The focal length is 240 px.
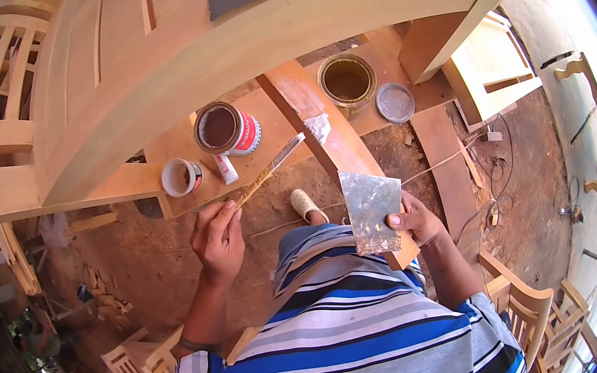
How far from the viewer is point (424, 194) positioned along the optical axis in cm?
120.4

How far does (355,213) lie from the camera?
10.48 inches

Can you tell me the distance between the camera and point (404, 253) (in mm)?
285

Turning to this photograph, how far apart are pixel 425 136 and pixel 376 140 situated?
27.4 centimetres

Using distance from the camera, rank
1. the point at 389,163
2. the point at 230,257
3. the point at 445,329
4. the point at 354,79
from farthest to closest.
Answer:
1. the point at 389,163
2. the point at 354,79
3. the point at 230,257
4. the point at 445,329

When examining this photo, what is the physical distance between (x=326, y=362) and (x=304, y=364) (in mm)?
21

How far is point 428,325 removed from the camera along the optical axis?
0.177 m

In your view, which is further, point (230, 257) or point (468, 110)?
point (468, 110)

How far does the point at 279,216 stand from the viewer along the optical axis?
1326 millimetres

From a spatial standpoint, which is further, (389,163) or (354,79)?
(389,163)

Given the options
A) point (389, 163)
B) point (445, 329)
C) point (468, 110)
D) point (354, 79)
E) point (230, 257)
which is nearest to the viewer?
point (445, 329)

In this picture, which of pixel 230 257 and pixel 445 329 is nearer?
pixel 445 329

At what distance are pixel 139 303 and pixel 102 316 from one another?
102.7cm

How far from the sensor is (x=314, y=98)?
0.287 metres

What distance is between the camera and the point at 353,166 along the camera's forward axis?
28.3 centimetres

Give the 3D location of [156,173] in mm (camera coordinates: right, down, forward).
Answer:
(-361, -36, 526)

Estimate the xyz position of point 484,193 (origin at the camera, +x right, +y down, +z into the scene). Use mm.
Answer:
(1143, 37, 1103)

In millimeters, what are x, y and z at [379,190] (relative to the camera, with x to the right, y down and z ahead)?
(105, 5, 292)

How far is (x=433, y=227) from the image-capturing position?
11.42 inches

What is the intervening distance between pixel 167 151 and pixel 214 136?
0.748 feet

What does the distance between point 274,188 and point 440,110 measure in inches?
41.33

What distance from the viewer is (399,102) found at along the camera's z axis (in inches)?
18.96

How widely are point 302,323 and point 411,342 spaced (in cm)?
12.0
